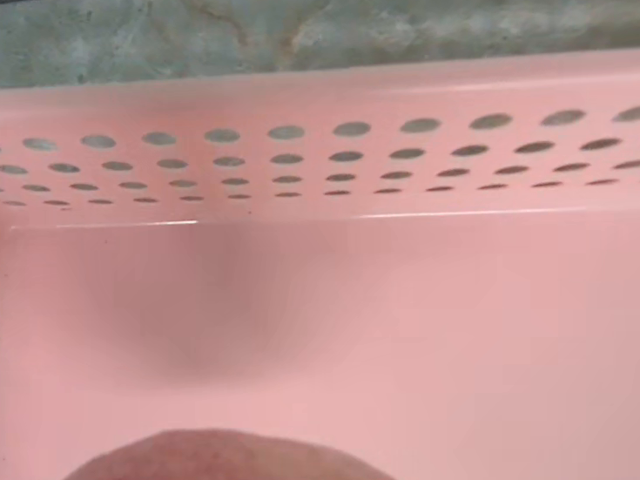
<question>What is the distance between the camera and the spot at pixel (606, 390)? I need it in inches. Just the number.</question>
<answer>8.0</answer>
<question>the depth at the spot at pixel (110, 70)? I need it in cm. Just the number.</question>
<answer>21.4</answer>
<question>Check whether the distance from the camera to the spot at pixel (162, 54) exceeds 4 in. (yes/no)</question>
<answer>Yes</answer>
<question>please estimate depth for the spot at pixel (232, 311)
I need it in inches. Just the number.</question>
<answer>7.7</answer>
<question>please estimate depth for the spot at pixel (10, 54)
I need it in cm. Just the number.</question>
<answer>21.3</answer>
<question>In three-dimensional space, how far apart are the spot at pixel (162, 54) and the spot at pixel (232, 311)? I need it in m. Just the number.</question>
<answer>0.096</answer>
